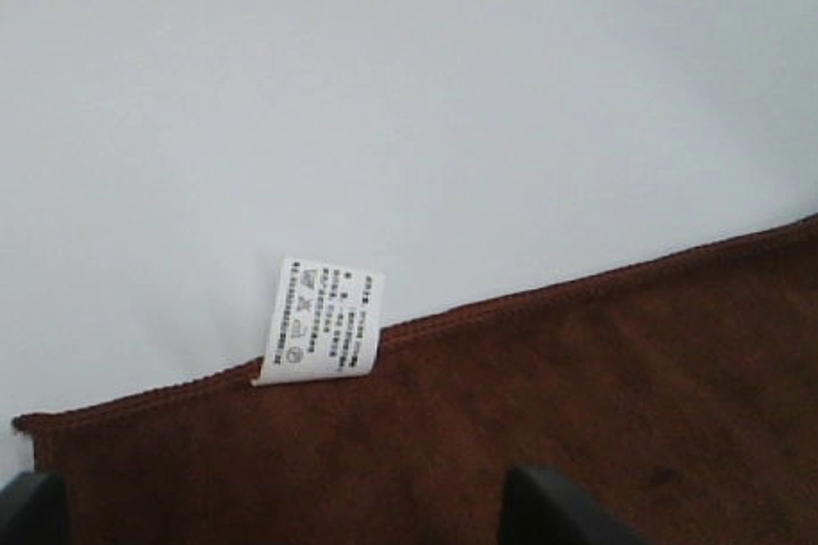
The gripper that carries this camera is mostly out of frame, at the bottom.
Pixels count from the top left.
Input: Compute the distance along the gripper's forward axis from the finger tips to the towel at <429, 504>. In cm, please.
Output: 6.7 cm
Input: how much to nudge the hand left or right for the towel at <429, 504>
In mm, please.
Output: Right: 34 mm
